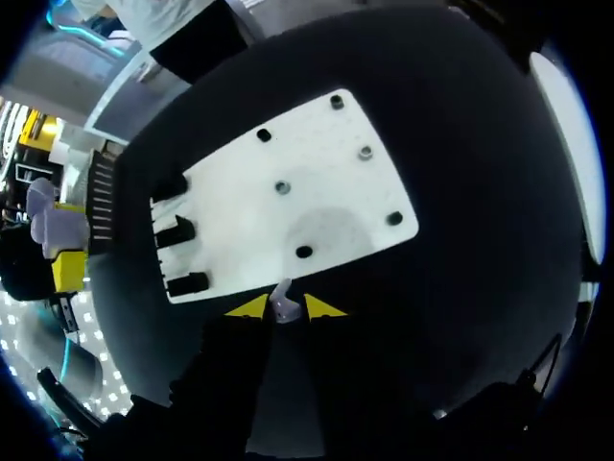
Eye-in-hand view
[INFO] depth of point column 210, row 221 (cm): 20.7
[INFO] the white board near column 241, row 221 camera range (cm): 19.5
[INFO] farthest of point column 298, row 184 and point column 233, row 146: point column 233, row 146
